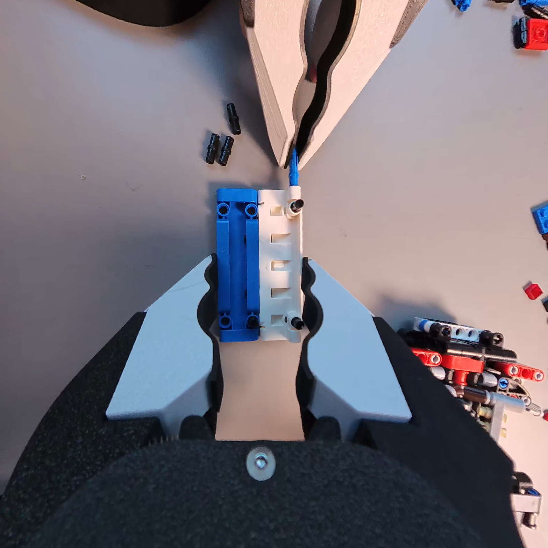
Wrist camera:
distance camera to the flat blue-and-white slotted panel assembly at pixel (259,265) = 15.0 centimeters.
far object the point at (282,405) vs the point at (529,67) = The point at (529,67).
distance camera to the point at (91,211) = 14.3 centimeters.
